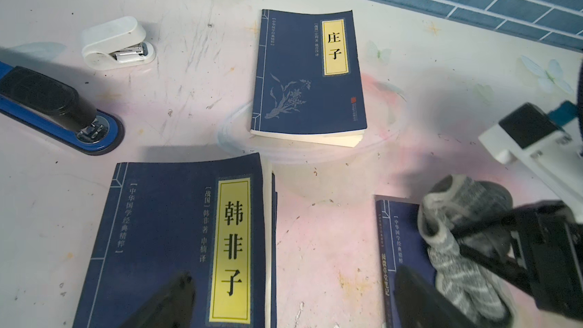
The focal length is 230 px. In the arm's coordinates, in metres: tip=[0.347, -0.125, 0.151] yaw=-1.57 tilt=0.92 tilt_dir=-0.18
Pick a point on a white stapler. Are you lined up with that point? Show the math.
White stapler: pixel (114, 45)
Where the gripper would land if lowered vertically: (269, 265)
Gap right in the picture ≈ -0.164 m
Gap up in the picture ≈ 0.189 m
Picture right, in the arm's axes = (cos(yaw), sin(yaw)) = (cos(-1.57), sin(-1.57)) = (0.001, -1.000)
Picture up, in the arm's axes = (-sin(yaw), cos(yaw)) = (1.000, 0.001)
Move = gap right · picture right + gap up · picture up = -0.164 · (0.001, -1.000) + 0.189 · (1.000, 0.001) = (0.189, 0.164) m
Goal = tip + move = (0.347, -0.125) + (0.189, 0.164) = (0.536, 0.039) m
Length of the move = √(0.189² + 0.164²) = 0.250 m
Lined up (within 0.02 m)? 0.250 ≥ 0.02, so no
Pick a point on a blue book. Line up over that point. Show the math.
Blue book: pixel (403, 249)
Where the gripper would land if lowered vertically: (269, 265)
Gap right in the picture ≈ 0.153 m
Gap up in the picture ≈ 0.011 m
Picture right, in the arm's axes = (cos(yaw), sin(yaw)) = (cos(-1.57), sin(-1.57)) = (0.001, -1.000)
Picture up, in the arm's axes = (-sin(yaw), cos(yaw)) = (1.000, 0.001)
Move = gap right · picture right + gap up · picture up = 0.153 · (0.001, -1.000) + 0.011 · (1.000, 0.001) = (0.011, -0.153) m
Goal = tip + move = (0.347, -0.125) + (0.011, -0.153) = (0.358, -0.278) m
Length of the move = √(0.011² + (-0.153)²) = 0.153 m
Lined up before the move (within 0.02 m)? 0.153 ≥ 0.02, so no
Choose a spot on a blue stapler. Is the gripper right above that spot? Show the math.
Blue stapler: pixel (33, 98)
Where the gripper would land if lowered vertically: (269, 265)
Gap right in the picture ≈ -0.185 m
Gap up in the picture ≈ 0.108 m
Picture right, in the arm's axes = (cos(yaw), sin(yaw)) = (cos(-1.57), sin(-1.57)) = (0.001, -1.000)
Picture up, in the arm's axes = (-sin(yaw), cos(yaw)) = (1.000, 0.001)
Move = gap right · picture right + gap up · picture up = -0.185 · (0.001, -1.000) + 0.108 · (1.000, 0.001) = (0.108, 0.185) m
Goal = tip + move = (0.347, -0.125) + (0.108, 0.185) = (0.455, 0.060) m
Length of the move = √(0.108² + 0.185²) = 0.214 m
Lined up (within 0.02 m)? 0.214 ≥ 0.02, so no
